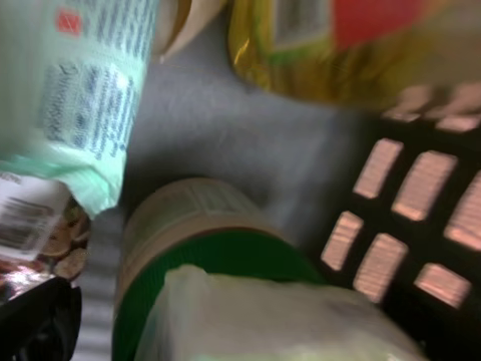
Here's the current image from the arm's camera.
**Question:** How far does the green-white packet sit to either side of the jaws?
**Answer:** left: 4.4 centimetres

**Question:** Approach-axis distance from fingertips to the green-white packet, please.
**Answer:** 0.6 centimetres

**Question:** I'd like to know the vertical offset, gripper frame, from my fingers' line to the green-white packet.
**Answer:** up: 6.3 centimetres

